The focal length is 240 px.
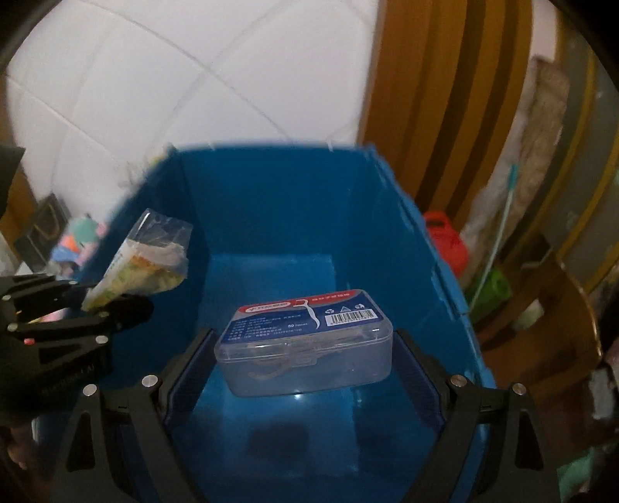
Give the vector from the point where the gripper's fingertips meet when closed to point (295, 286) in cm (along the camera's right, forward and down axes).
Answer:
(-2.1, 42.6, 1.4)

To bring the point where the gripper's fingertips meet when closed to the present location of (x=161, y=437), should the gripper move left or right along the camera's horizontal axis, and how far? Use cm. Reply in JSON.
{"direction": "left", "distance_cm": 4.1}

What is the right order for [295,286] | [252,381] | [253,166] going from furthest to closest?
[295,286] > [253,166] > [252,381]

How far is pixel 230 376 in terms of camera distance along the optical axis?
0.335ft

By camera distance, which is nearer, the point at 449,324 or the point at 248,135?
the point at 449,324

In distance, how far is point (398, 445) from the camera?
0.231 metres

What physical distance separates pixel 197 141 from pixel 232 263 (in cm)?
40.7

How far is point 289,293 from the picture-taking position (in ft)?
1.777

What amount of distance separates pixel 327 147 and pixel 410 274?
0.291 m

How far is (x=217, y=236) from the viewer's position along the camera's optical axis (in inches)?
21.70

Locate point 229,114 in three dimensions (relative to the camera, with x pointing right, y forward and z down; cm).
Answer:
(-21.7, 56.9, -43.4)

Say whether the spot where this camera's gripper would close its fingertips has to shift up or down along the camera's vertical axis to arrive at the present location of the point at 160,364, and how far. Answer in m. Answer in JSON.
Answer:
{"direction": "down", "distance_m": 0.123}

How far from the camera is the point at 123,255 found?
113 mm

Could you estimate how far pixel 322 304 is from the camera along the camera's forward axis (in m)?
0.130

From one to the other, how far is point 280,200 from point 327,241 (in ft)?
0.523

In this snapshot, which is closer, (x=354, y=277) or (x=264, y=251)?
(x=354, y=277)

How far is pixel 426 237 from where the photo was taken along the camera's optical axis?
9.45 inches

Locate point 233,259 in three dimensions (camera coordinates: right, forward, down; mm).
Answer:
(-181, 594, -14)

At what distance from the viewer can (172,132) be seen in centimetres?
57.2

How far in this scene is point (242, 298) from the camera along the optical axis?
20.56 inches

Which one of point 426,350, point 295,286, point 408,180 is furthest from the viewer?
point 408,180

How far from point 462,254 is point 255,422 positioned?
27.83 inches

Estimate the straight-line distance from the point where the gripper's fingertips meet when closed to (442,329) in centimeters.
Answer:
15.0

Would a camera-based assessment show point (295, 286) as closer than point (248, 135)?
Yes

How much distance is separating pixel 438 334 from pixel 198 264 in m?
0.489

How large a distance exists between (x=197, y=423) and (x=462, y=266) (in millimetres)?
812

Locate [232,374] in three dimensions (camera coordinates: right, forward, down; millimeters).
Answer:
(-34, 102, 52)
